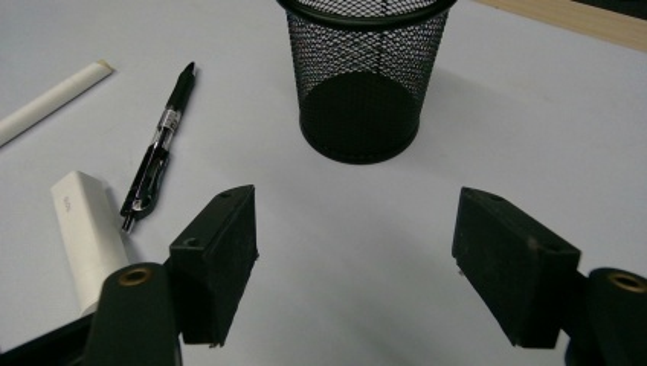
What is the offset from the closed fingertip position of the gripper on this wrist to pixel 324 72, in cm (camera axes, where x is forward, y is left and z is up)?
(4.7, 0.8, 6.0)

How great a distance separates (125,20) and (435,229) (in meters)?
0.339

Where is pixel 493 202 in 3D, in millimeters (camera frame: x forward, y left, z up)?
(86, -45, -5)

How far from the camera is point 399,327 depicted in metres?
0.160

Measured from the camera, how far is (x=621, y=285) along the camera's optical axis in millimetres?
62

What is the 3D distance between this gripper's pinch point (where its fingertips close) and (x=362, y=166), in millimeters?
102

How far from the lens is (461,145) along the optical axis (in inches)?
8.58

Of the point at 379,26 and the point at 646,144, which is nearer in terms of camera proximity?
the point at 379,26

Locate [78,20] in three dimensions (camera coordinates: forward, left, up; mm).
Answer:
(320, 238, 158)

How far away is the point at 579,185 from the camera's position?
0.197 meters

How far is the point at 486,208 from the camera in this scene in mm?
83

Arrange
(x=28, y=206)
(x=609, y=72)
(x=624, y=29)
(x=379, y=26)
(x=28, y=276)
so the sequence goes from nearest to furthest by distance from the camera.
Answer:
(x=379, y=26), (x=28, y=276), (x=28, y=206), (x=609, y=72), (x=624, y=29)

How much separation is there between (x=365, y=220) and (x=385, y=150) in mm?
47

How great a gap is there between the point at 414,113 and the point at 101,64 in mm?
247

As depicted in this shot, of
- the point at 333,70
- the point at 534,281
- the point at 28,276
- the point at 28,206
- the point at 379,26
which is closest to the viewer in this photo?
the point at 534,281

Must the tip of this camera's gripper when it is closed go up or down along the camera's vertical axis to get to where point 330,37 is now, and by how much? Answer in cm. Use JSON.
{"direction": "up", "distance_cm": 6.8}

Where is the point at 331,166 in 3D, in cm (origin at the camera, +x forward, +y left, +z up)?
(21.3, -0.6, 1.0)

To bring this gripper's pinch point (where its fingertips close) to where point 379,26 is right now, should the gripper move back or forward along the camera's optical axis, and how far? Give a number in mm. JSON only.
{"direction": "forward", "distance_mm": 19}

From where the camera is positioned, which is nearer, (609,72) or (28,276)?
(28,276)

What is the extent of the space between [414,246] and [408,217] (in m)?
0.018

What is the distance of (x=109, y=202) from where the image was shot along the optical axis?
0.674 feet

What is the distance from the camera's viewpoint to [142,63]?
0.917 feet

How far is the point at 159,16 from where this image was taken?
318 mm

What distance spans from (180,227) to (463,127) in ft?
0.632

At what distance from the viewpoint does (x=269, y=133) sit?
0.231 metres

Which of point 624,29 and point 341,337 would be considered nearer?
point 341,337

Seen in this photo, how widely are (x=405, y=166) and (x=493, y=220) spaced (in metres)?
0.133
